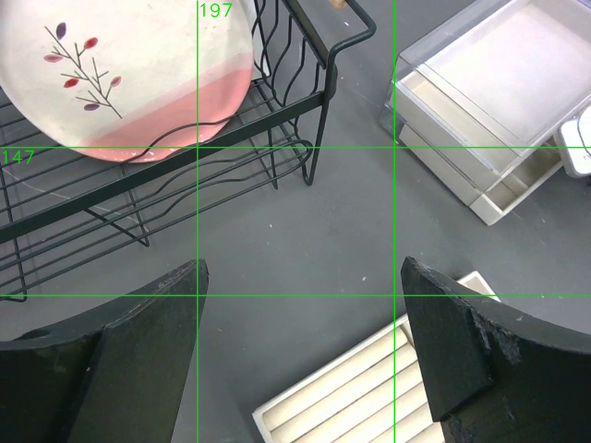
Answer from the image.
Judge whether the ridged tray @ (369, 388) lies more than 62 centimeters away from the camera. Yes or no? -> no
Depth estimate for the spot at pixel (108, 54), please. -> 30 centimeters
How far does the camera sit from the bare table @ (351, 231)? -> 36 centimeters
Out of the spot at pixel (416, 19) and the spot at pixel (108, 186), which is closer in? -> the spot at pixel (108, 186)
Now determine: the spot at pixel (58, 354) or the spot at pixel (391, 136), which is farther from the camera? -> the spot at pixel (391, 136)
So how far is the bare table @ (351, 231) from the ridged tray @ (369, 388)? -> 15 centimeters
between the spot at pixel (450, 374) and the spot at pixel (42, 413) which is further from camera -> the spot at pixel (450, 374)
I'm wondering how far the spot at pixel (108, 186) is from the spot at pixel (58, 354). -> 18 centimeters
